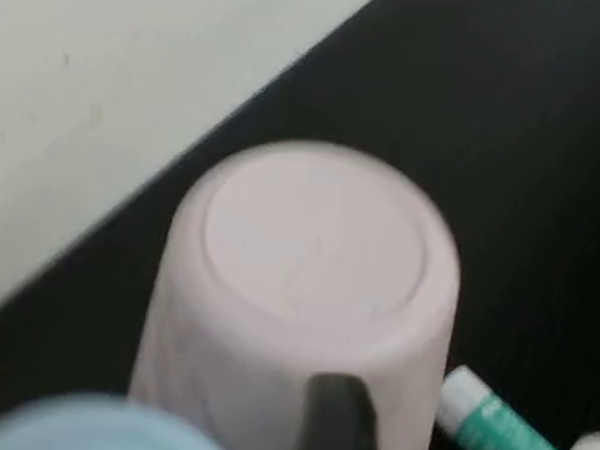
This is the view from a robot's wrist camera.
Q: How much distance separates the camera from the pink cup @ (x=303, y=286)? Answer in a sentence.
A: Along the camera's viewing axis, the pink cup @ (x=303, y=286) is 181 millimeters out.
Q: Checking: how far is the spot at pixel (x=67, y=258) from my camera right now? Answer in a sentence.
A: The range from the camera to the spot at pixel (x=67, y=258) is 356 millimeters.
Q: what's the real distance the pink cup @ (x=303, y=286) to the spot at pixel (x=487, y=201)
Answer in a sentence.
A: As the crow flies, the pink cup @ (x=303, y=286) to the spot at pixel (x=487, y=201) is 239 millimeters.
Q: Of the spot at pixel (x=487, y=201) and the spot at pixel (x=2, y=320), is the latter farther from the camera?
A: No
